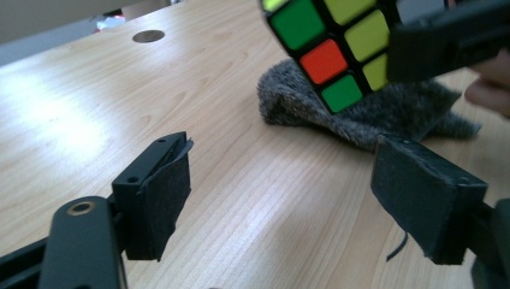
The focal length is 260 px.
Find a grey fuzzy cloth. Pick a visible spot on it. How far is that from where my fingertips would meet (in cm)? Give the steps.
Where the fingertips would meet: pixel (278, 159), depth ≈ 11.2 cm
Grey fuzzy cloth: pixel (361, 113), depth ≈ 22.4 cm
Ahead = object depth − fingertip depth = 22.4 − 11.2 = 11.2 cm
Right of the fingertips ≈ 8.2 cm
Down from the fingertips ≈ -3.3 cm
Distance = √(ahead² + right² + down²) = √(11.2² + 8.2² + (-3.3)²) = 14.3 cm
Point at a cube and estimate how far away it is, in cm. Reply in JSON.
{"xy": [327, 51], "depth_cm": 9.8}
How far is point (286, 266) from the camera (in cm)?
15.8
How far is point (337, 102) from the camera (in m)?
0.114
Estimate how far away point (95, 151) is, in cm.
22.9
